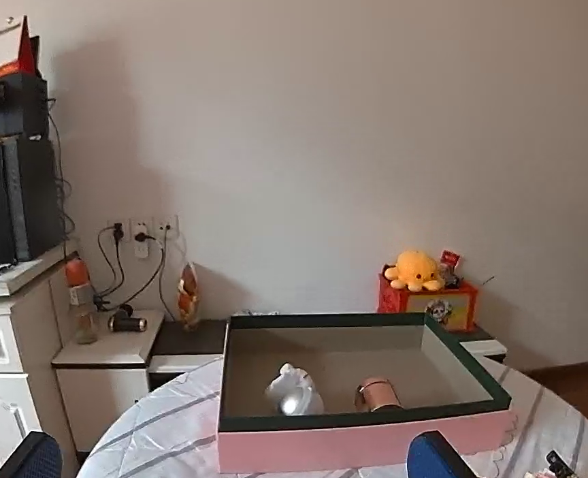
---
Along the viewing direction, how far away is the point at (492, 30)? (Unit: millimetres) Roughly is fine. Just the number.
1467

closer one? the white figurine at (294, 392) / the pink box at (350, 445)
pink box

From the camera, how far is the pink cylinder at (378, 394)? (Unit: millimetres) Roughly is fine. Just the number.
379

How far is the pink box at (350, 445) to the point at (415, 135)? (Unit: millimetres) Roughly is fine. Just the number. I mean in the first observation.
1351

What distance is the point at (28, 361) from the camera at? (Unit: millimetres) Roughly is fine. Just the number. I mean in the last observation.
906

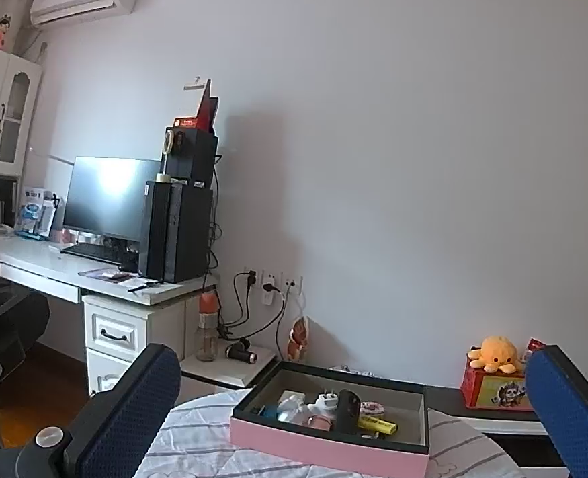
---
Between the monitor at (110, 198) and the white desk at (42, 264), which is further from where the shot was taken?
monitor

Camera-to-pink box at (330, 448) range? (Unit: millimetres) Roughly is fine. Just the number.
508

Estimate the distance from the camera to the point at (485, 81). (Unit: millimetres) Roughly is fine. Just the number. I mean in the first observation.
1495

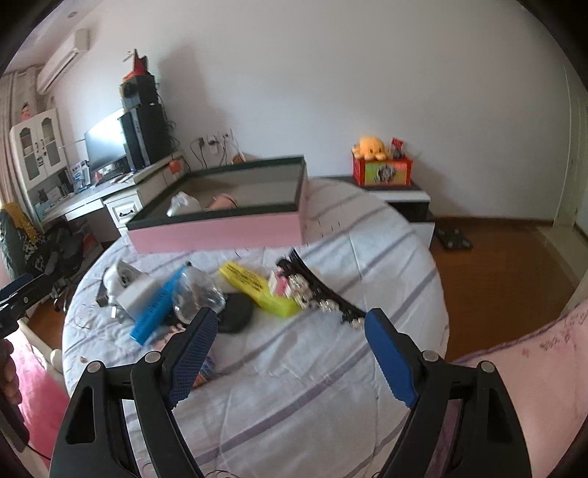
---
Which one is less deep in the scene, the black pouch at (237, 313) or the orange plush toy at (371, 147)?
black pouch

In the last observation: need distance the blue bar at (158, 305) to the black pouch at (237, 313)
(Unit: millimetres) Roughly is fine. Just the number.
82

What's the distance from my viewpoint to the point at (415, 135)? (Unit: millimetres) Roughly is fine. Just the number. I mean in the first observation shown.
1484

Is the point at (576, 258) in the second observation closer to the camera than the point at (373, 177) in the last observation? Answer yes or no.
no

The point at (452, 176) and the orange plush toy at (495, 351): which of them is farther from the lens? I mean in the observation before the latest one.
point at (452, 176)

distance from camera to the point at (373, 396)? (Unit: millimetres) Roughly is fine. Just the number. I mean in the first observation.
379

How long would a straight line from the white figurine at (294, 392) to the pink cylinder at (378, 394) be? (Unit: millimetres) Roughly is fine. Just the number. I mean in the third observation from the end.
82

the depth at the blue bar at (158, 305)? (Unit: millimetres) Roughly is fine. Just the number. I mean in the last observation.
192

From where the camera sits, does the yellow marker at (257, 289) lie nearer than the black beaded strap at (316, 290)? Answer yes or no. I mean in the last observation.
no

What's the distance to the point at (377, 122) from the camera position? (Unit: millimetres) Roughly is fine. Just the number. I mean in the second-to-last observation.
1629

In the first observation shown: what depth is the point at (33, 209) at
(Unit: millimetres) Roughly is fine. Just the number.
1066

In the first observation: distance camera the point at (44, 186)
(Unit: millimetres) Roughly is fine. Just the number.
1142

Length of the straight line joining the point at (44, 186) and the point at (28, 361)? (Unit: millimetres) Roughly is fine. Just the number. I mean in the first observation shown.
555

